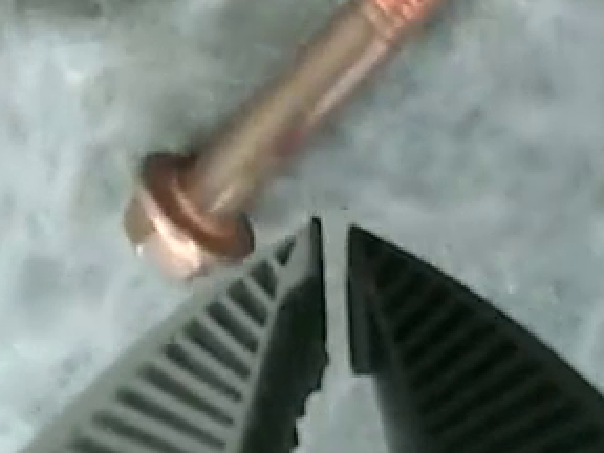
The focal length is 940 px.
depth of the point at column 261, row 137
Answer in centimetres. That's 13.8 cm.
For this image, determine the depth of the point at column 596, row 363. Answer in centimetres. 16.0 cm.
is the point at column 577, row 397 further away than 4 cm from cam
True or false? true
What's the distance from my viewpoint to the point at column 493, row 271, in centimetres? Somewhere near 15.2 cm.
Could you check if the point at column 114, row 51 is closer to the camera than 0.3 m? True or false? true
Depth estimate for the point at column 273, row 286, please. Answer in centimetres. Around 11.8 cm.
